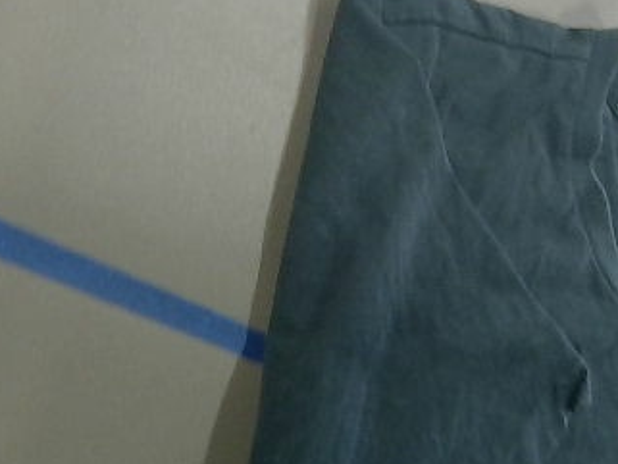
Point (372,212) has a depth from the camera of 314 mm.
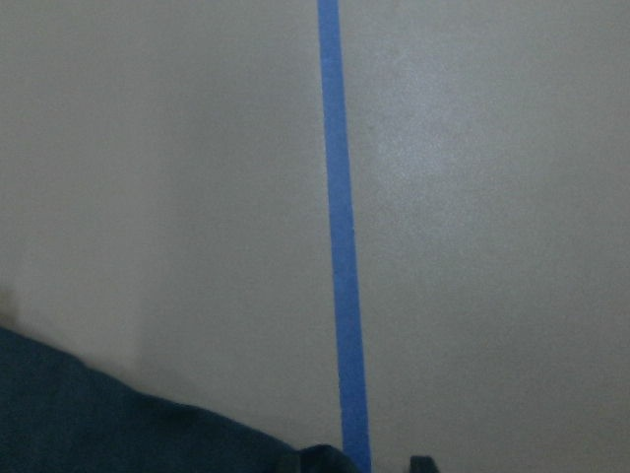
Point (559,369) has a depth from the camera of 166 mm.
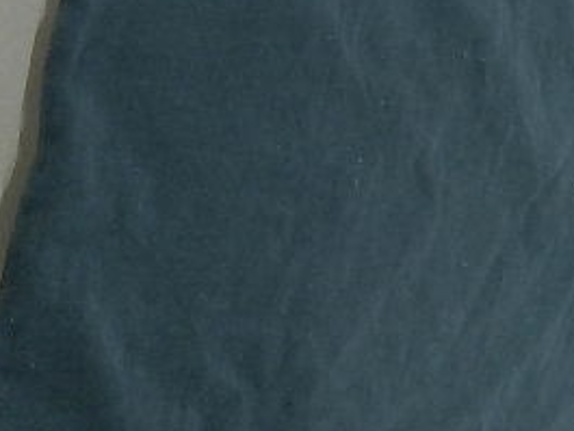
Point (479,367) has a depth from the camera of 378 mm.
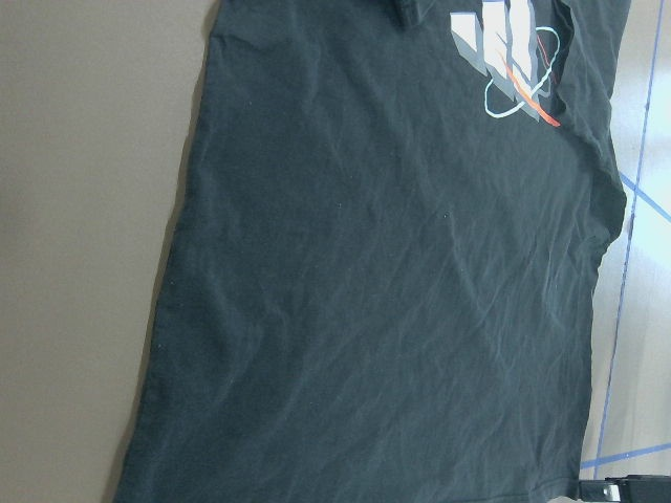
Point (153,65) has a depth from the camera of 251 mm.
